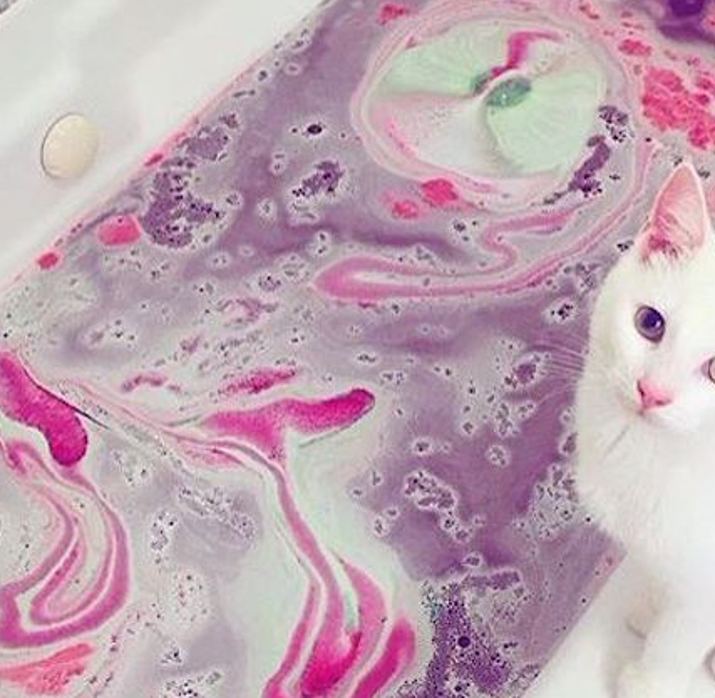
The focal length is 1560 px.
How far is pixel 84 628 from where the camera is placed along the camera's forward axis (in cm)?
125

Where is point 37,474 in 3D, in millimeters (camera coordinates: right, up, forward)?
(-269, -106, 1313)

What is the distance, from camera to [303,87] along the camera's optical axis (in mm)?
1559

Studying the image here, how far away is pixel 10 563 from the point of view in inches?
50.2

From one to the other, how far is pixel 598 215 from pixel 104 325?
0.47 meters

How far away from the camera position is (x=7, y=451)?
1.32 m

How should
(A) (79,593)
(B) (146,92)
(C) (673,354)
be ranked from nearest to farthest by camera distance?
(C) (673,354) → (A) (79,593) → (B) (146,92)

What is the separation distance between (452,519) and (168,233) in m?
0.39

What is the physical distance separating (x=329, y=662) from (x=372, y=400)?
25 centimetres

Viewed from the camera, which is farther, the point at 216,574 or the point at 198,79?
the point at 198,79

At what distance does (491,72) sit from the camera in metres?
1.58

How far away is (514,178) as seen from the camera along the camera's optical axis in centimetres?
150

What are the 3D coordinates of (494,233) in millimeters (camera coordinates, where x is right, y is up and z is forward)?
(129, 109, 1465)

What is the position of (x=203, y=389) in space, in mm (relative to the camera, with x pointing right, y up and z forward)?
(-135, -35, 1367)

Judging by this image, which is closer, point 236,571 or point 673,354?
point 673,354

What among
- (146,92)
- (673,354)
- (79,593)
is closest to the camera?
(673,354)

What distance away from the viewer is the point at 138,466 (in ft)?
4.33

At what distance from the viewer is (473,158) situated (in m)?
1.52

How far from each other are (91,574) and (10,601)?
0.07 metres

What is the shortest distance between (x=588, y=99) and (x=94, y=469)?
2.02ft

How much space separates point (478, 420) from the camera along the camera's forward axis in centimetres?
135

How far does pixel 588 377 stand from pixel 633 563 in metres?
0.13

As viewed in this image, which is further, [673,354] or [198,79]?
[198,79]
